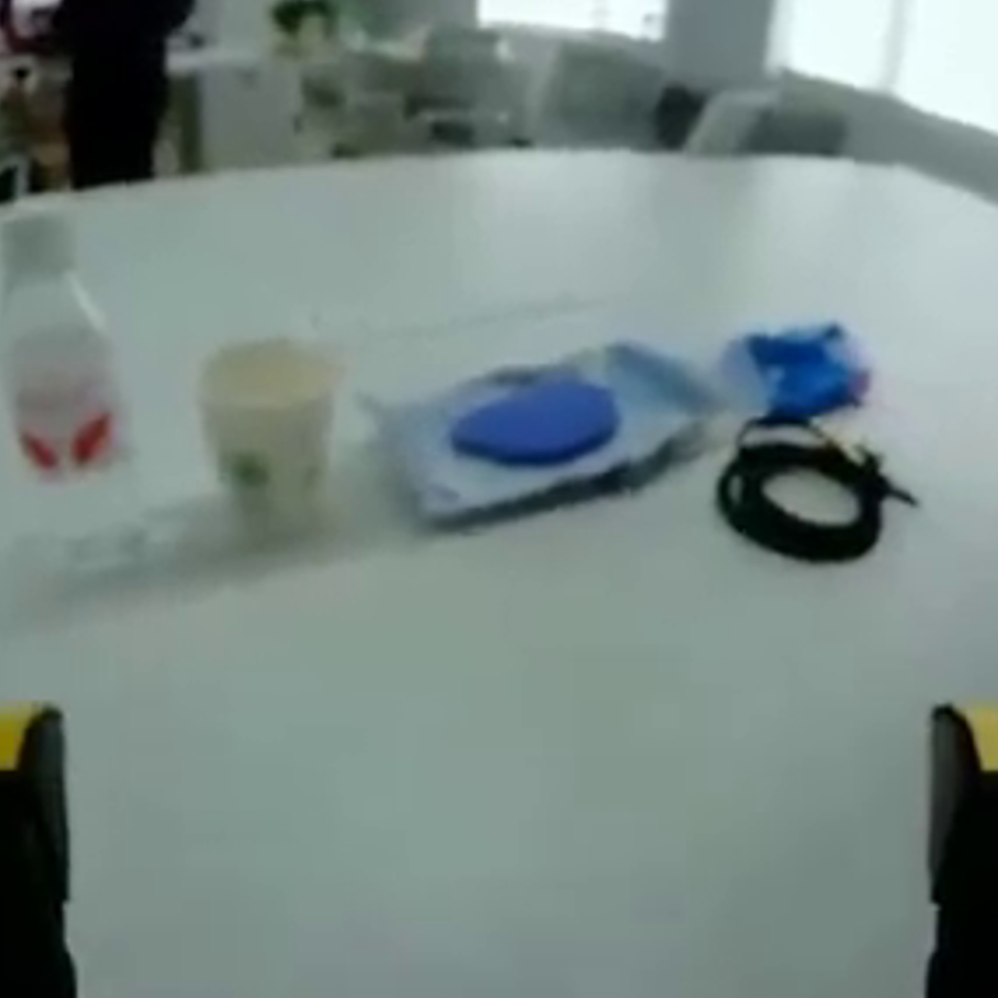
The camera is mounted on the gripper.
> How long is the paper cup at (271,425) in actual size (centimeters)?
9.4 centimeters
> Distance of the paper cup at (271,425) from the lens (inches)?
12.7 inches
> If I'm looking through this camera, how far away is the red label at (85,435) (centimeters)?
28.4 centimeters
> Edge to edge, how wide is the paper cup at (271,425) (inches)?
2.3 inches
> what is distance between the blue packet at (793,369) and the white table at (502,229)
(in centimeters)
40.9 centimeters
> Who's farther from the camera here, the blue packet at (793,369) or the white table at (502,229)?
The white table
